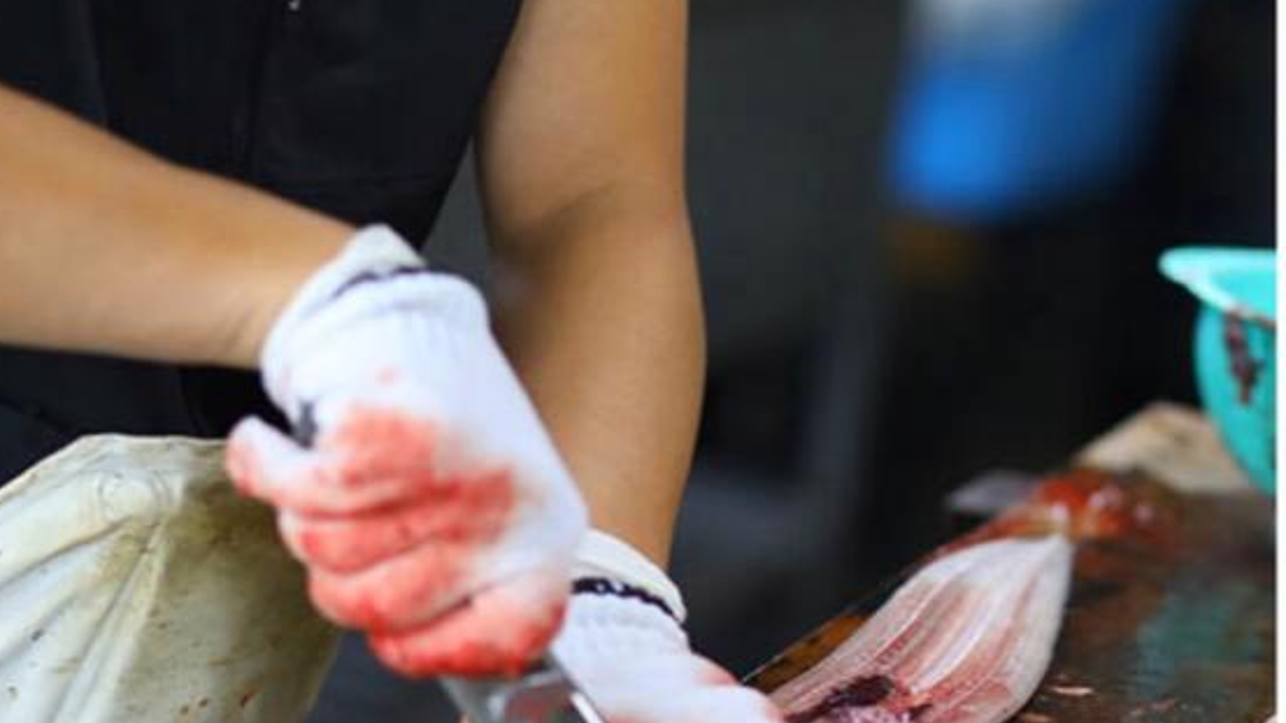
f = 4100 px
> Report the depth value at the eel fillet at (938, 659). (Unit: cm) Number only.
194.5
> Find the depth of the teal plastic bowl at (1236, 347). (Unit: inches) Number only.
89.8
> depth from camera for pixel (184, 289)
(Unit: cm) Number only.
159.7
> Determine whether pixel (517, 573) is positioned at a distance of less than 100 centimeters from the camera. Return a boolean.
False
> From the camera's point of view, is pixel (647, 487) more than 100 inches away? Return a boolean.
False
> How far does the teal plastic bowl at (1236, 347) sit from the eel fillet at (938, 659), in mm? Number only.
428
